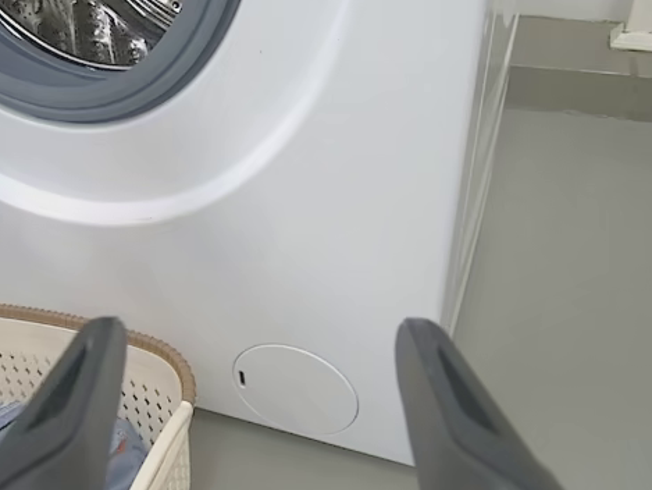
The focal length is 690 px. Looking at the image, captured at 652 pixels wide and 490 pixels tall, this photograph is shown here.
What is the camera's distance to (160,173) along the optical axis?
479mm

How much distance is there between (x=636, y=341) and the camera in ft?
2.313

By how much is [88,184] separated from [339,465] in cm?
31.1

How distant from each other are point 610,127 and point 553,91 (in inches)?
3.74

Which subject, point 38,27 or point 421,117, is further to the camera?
point 38,27

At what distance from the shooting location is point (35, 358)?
1.862ft

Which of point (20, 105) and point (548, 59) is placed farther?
point (548, 59)

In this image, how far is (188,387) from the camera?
1.559 ft

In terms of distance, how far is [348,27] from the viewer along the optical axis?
0.363 m

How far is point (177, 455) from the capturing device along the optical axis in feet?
1.422

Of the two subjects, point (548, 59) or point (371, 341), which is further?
point (548, 59)

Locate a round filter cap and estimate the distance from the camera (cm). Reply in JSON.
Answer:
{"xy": [295, 387], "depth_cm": 55.3}

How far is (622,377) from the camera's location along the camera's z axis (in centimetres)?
67.0

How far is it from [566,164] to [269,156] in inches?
25.41

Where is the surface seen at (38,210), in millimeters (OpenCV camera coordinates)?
(-227, -27, 520)

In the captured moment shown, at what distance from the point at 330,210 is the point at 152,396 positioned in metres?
0.225

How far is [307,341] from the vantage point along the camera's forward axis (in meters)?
0.514

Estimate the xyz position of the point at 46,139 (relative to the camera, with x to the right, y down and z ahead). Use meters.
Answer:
(-0.211, -0.079, 0.495)
